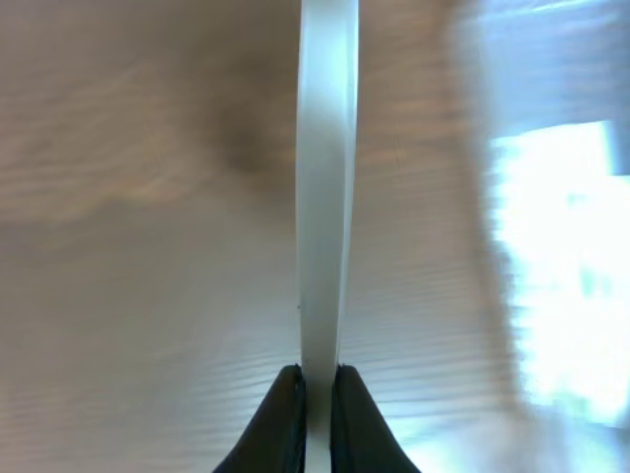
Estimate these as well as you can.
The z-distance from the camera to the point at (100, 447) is 28 cm.
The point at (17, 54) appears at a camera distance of 28 cm.
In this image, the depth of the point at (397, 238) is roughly 29 cm.
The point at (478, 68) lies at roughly 29 cm from the camera.
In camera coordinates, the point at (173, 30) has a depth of 29 cm.
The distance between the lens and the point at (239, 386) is 28 cm.
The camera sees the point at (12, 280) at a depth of 28 cm.
